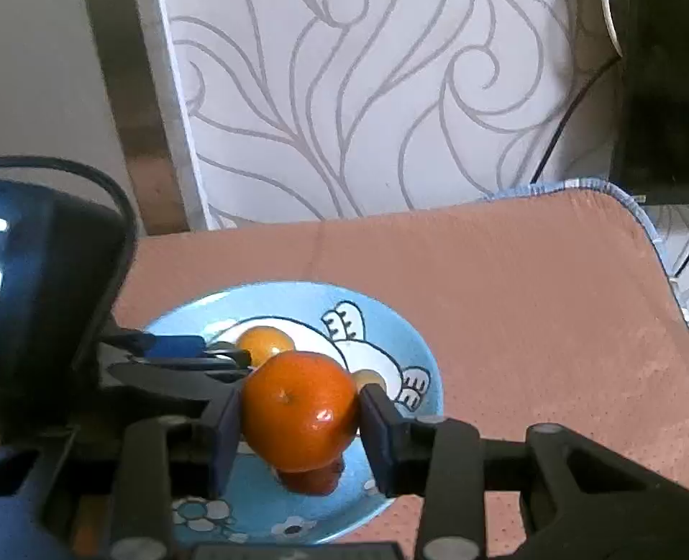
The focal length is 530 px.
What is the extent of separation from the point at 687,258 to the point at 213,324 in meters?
0.67

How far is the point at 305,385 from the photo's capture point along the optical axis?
0.432ft

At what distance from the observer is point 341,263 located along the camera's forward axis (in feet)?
1.47

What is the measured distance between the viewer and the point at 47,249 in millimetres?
113

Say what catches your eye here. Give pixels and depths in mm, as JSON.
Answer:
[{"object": "orange", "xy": [300, 410], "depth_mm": 129}]

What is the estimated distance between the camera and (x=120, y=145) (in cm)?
50.8

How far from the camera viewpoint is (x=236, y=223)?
24.91 inches

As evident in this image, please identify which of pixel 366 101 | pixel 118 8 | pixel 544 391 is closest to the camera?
pixel 544 391

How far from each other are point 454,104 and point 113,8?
1.188 feet

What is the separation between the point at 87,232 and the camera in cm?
12.4

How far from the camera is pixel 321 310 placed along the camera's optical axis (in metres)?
0.37

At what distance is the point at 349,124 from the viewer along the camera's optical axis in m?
0.56

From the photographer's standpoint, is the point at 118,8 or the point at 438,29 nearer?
the point at 118,8

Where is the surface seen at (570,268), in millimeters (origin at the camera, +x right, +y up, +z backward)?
(192, 9, -426)

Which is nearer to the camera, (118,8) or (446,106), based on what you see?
(118,8)

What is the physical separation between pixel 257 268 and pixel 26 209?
1.108 feet

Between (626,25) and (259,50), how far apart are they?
1.213 ft

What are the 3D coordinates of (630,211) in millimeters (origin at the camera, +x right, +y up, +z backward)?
(300, 68, -500)
